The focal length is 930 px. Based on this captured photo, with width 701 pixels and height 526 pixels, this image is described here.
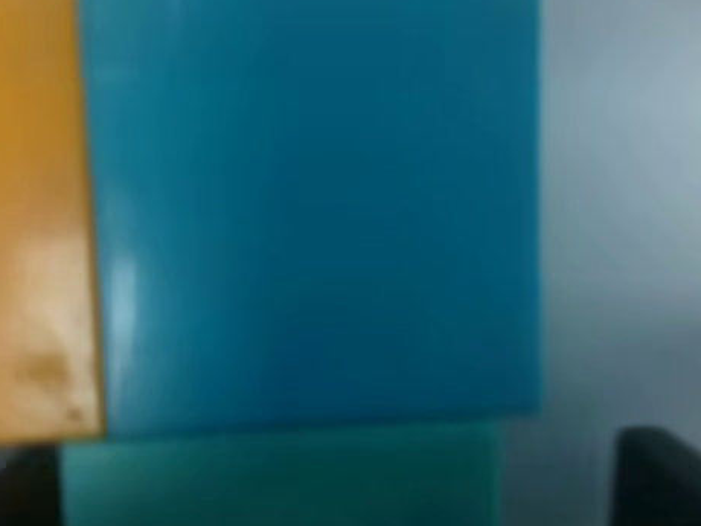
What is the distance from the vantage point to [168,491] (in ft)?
0.28

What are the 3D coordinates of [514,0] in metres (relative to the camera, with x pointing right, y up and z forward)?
(0.014, 0.023, 0.083)

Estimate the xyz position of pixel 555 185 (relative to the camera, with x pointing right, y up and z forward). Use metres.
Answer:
(0.026, 0.010, 0.122)

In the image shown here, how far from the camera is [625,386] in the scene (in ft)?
0.41

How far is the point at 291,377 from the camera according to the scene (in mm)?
84

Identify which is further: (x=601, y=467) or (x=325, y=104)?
(x=601, y=467)

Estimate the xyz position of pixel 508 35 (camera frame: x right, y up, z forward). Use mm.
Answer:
(14, 20, 83)

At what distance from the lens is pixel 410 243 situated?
84 mm

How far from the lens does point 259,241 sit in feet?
0.27

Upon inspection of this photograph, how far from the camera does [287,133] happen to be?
0.08 m

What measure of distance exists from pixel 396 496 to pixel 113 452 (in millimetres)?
26

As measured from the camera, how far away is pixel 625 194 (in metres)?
0.12

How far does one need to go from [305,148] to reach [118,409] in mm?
29

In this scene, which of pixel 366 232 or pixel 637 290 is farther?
pixel 637 290

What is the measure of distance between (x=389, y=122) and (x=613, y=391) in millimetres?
61

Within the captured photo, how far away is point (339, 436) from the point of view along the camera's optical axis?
0.282 feet

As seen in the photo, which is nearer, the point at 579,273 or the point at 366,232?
the point at 366,232

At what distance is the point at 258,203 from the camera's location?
0.08 m

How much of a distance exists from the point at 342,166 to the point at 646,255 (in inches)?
2.28

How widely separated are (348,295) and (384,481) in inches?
0.70
